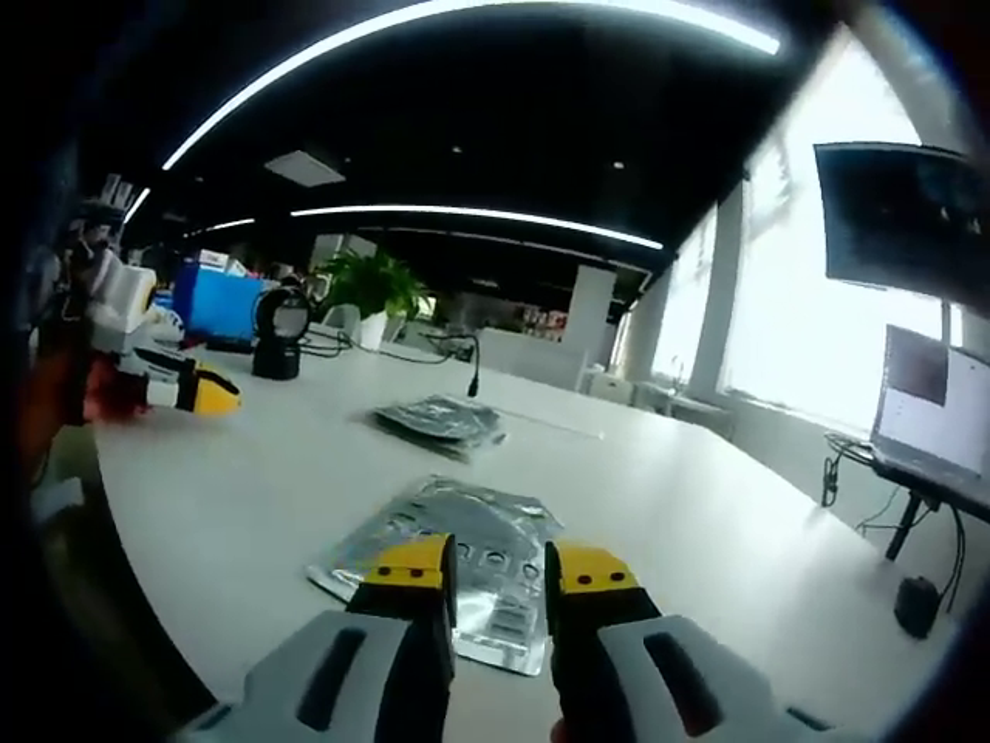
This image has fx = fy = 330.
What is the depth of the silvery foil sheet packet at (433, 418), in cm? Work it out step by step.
True size ≈ 13.8 cm
Endpoints: (393, 405), (500, 441)
Size in the image = √((500 − 393)² + (441 − 405)²) = 113 px
Distance from the camera = focal length × true size ÷ size in the image = 330 × 13.8 ÷ 113 = 40.3 cm
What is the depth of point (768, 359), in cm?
132.4
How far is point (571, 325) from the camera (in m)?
5.019
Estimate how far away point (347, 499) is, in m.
0.192
